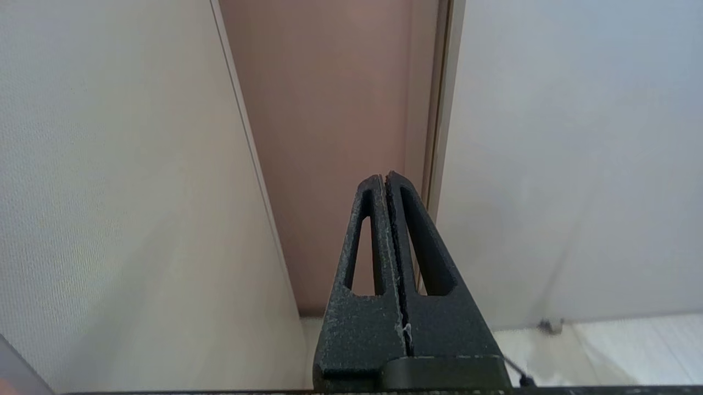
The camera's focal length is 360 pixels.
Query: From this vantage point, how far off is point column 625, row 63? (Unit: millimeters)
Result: 459 millimeters.
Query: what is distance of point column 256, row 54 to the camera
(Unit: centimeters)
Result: 54.3 centimeters.
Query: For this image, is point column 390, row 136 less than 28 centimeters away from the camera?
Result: No.
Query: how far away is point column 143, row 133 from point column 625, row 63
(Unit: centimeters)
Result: 56.2 centimeters.
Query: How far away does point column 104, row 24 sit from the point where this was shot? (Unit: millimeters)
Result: 231 millimeters.
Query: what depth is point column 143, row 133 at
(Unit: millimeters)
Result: 268 millimeters.
